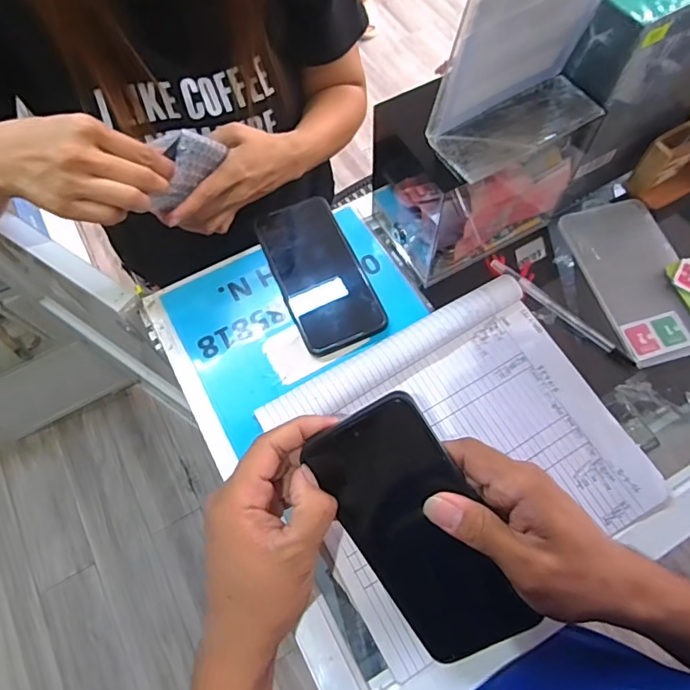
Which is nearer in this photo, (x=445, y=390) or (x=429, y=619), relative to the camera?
(x=429, y=619)

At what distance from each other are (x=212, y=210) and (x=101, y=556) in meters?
1.26

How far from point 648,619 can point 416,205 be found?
1.103ft

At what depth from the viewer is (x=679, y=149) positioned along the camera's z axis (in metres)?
0.46

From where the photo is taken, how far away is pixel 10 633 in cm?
130.3

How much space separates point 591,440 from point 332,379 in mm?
213

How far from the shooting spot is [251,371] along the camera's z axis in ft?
1.48

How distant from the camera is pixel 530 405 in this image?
42.1 cm

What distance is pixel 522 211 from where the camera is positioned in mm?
460

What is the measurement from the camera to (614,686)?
29.5 cm

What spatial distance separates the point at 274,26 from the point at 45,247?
1.051 ft

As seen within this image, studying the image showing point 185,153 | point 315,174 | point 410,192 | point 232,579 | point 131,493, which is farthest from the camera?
point 131,493

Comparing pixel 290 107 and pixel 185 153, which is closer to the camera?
pixel 185 153

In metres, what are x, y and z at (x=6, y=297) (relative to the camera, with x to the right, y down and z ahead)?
(-0.750, -0.105, 1.127)

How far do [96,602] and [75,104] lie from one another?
50.16 inches

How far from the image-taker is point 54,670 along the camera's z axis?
1.25m

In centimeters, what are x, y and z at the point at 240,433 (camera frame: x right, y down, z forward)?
(-8.7, 7.4, 42.4)

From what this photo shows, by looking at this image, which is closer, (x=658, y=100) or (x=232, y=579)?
(x=232, y=579)

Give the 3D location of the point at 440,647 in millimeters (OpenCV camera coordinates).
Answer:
(61, 193, 327)

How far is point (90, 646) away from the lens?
50.01 inches

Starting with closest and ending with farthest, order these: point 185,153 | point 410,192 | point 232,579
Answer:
point 232,579
point 185,153
point 410,192

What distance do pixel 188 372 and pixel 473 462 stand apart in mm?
264

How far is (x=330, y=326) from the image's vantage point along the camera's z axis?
0.46 meters
